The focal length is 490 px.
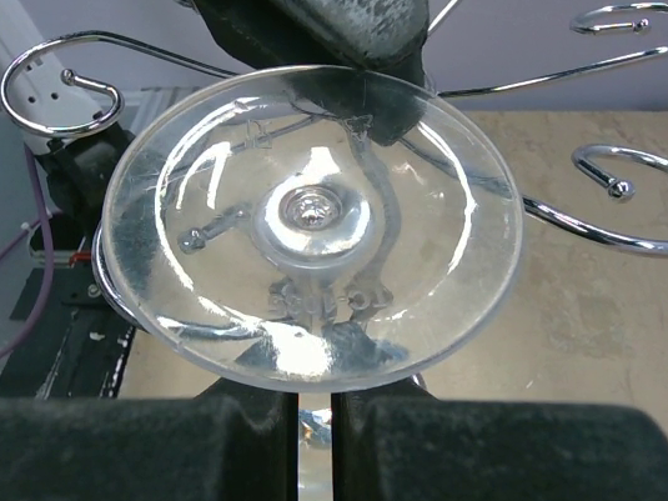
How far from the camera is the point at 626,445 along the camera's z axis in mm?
33

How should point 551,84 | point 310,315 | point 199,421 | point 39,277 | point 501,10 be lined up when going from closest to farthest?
point 199,421, point 310,315, point 39,277, point 501,10, point 551,84

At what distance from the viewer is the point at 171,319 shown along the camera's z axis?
0.232 ft

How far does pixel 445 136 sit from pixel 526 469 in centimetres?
6.8

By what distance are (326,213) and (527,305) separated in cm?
46.7

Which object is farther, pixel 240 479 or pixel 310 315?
pixel 310 315

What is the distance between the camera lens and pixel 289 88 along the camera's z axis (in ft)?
0.312

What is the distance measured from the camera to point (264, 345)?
69mm

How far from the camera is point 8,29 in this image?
0.385 meters

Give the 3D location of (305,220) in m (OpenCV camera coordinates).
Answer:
(-0.005, -0.005, 0.082)

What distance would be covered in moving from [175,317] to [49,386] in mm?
453

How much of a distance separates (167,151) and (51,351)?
46.0 centimetres

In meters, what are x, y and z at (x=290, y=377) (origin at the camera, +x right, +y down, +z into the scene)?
(-0.006, 0.017, 0.066)

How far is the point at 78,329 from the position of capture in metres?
0.478

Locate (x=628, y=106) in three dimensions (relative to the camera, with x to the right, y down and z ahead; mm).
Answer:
(449, -219, 755)

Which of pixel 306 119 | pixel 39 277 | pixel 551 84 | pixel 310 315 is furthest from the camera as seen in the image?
pixel 551 84

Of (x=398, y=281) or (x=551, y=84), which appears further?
(x=551, y=84)

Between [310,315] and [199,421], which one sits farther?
[310,315]

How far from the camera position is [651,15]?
0.652 meters

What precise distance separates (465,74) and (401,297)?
71.0 cm

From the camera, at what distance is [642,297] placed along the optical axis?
508 millimetres

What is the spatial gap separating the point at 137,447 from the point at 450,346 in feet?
0.156

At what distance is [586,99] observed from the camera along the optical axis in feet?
2.437
